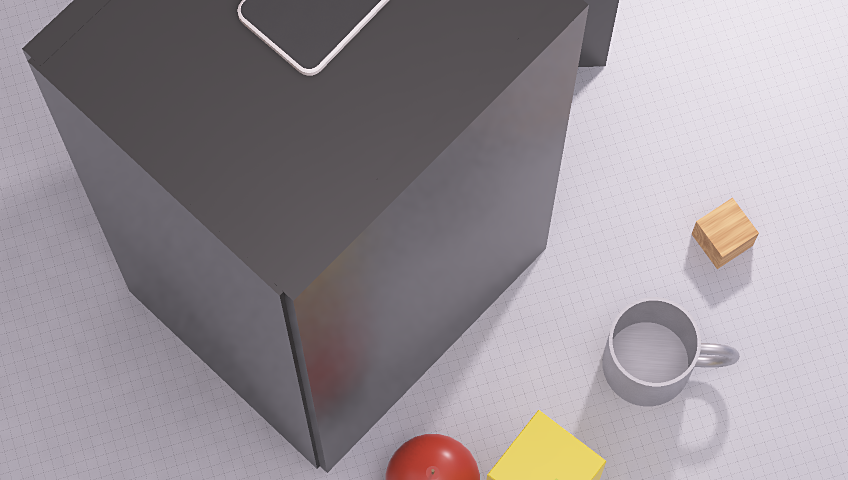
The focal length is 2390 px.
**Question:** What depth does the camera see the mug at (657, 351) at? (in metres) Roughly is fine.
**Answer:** I'd say 2.1 m.

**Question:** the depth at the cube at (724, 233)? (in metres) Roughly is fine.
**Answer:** It's 2.1 m away.

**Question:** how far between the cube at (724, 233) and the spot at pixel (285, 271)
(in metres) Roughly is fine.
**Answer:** roughly 0.7 m

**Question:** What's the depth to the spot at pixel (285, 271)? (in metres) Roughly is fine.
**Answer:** Somewhere near 1.5 m.

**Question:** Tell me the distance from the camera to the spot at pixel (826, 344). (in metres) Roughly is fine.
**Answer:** Roughly 2.1 m.

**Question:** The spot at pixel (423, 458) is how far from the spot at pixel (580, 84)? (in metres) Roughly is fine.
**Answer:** About 0.4 m, straight-line.

